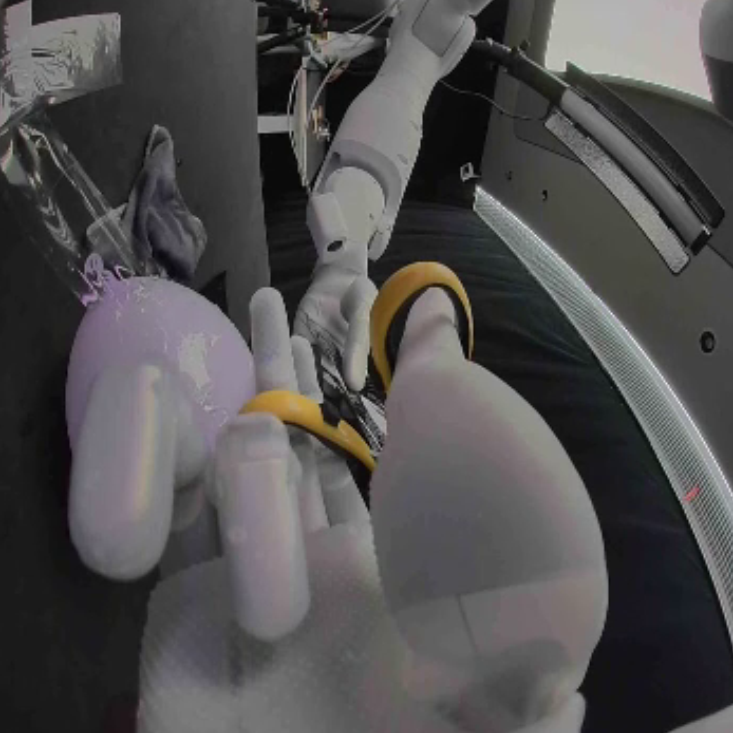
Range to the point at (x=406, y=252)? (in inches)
71
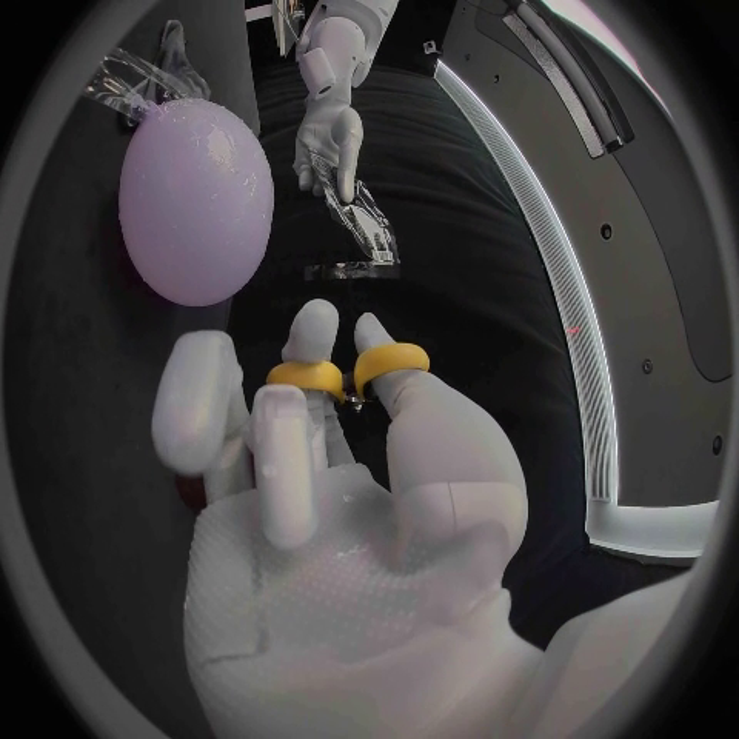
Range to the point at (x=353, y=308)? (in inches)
29
